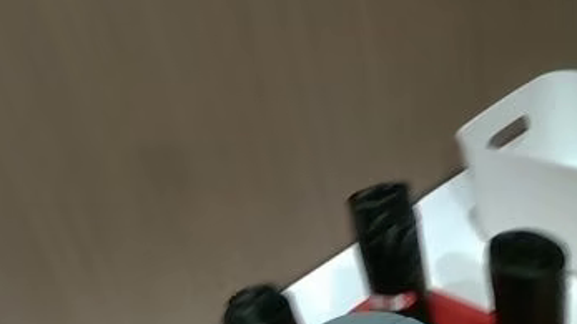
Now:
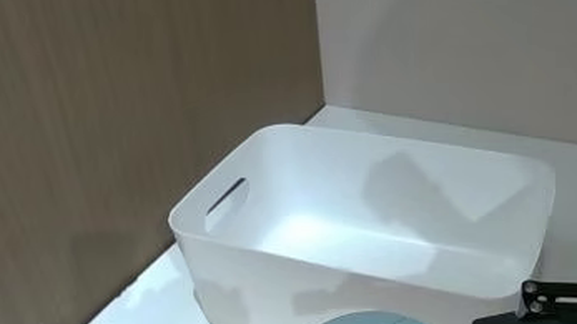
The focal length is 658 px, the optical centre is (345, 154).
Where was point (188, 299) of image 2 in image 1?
[462, 221]
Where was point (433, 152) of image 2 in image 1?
out of view
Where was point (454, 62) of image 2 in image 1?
out of view
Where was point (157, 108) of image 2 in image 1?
[451, 50]
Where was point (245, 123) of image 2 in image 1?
[526, 79]
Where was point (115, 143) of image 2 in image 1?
[415, 74]
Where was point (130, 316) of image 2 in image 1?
hidden
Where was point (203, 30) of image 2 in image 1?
out of view
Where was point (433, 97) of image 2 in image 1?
out of view
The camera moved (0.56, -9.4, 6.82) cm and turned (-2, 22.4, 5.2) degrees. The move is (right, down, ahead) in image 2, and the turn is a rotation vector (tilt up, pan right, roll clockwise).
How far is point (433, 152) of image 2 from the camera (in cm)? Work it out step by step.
Match in image 1: out of view, so can't triangulate
Depth by eye ≈ 61.6 cm
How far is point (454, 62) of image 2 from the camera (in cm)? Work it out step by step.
Match in image 1: out of view, so can't triangulate
Depth by eye ≈ 83.7 cm
